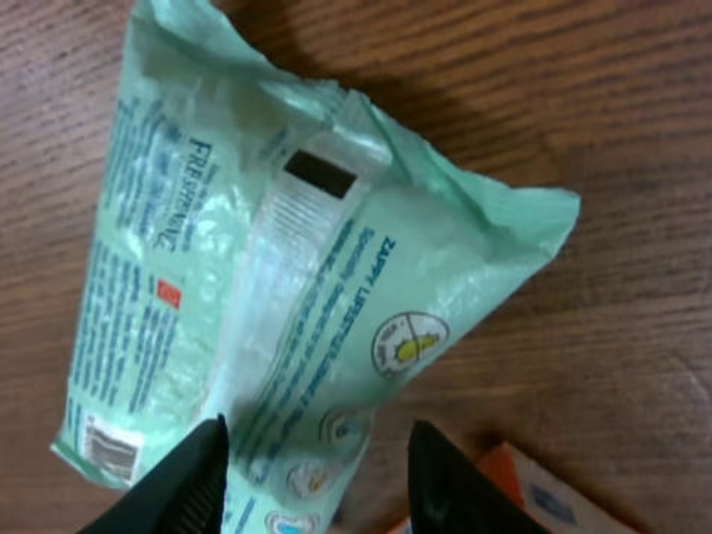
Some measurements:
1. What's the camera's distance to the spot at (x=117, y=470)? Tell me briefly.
Roughly 113 mm.
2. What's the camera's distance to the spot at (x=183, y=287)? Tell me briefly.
Roughly 84 mm.
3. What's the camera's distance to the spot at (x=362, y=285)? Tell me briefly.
Roughly 75 mm.
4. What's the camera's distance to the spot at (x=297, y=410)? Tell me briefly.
Roughly 86 mm.
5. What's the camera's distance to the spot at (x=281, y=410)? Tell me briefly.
Roughly 86 mm.
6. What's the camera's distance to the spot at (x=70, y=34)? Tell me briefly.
Roughly 98 mm.
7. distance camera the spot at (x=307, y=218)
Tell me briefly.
Approximately 73 mm.
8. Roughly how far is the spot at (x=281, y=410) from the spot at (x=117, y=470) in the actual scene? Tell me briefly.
Somewhere around 57 mm.
